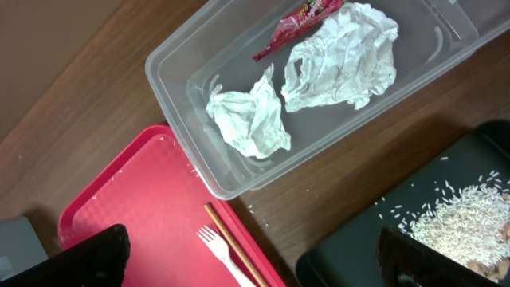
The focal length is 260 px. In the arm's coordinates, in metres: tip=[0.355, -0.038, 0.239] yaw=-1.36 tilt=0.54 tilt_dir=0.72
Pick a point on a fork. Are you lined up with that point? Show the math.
Fork: pixel (213, 240)
Spot straight below the gripper: (307, 178)
Error right in the picture ≈ -0.131 m
Error up in the picture ≈ -0.093 m
Picture right, in the arm's axes = (cos(yaw), sin(yaw)) = (cos(-1.36), sin(-1.36)) = (0.209, -0.978)
Picture up, in the arm's axes = (-sin(yaw), cos(yaw)) = (0.978, 0.209)
Move = error right * picture right + error up * picture up = -0.131 * (0.209, -0.978) + (-0.093) * (0.978, 0.209) = (-0.118, 0.109) m
New position = tip + move = (0.355, -0.038) + (-0.118, 0.109) = (0.237, 0.071) m
Distance to move = sqrt((-0.118)^2 + 0.109^2) = 0.161 m
Lined up (within 0.02 m)? 0.161 >= 0.02, so no
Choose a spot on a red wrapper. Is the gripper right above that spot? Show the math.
Red wrapper: pixel (296, 23)
Spot straight below the gripper: (307, 178)
Error right in the picture ≈ -0.011 m
Error up in the picture ≈ 0.191 m
Picture right, in the arm's axes = (cos(yaw), sin(yaw)) = (cos(-1.36), sin(-1.36)) = (0.209, -0.978)
Picture up, in the arm's axes = (-sin(yaw), cos(yaw)) = (0.978, 0.209)
Move = error right * picture right + error up * picture up = -0.011 * (0.209, -0.978) + 0.191 * (0.978, 0.209) = (0.184, 0.051) m
New position = tip + move = (0.355, -0.038) + (0.184, 0.051) = (0.539, 0.013) m
Distance to move = sqrt(0.184^2 + 0.051^2) = 0.191 m
Lined up (within 0.02 m)? 0.191 >= 0.02, so no
